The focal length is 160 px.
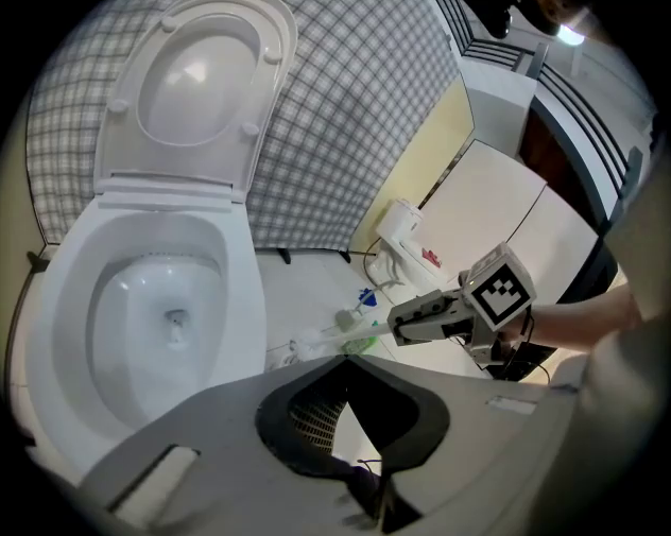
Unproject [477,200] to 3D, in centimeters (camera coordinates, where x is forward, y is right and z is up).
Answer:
(120.3, 138.9, 67.3)

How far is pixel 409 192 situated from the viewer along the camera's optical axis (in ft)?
4.023

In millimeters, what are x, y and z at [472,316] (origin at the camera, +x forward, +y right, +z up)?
(152, 163, -58)

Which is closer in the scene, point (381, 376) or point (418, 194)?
point (381, 376)

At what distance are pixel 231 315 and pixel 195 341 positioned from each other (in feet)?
0.987

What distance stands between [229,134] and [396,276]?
1.250 metres

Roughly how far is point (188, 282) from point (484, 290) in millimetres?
549

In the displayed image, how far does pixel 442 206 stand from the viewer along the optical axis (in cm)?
143.7

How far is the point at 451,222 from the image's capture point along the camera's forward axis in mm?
1399

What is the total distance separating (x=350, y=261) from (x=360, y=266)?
0.097 m

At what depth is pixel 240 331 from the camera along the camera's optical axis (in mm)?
162

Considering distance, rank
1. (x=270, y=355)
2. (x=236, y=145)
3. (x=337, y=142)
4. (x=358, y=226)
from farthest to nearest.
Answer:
(x=358, y=226) → (x=337, y=142) → (x=270, y=355) → (x=236, y=145)

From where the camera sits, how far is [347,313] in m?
0.753

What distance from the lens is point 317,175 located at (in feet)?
2.384

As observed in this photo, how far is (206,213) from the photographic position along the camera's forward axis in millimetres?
275

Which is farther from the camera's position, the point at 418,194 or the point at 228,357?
the point at 418,194

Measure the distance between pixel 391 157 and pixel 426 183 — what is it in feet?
2.027

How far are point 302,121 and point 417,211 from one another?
0.932 metres

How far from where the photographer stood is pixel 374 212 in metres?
1.185

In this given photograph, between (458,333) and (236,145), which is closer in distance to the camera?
(458,333)

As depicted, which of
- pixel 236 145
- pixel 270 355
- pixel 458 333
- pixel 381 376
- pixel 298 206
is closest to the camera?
pixel 381 376

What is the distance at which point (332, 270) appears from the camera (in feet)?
3.718

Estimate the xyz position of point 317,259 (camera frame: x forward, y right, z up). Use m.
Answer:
(1.142, -0.125, 0.061)
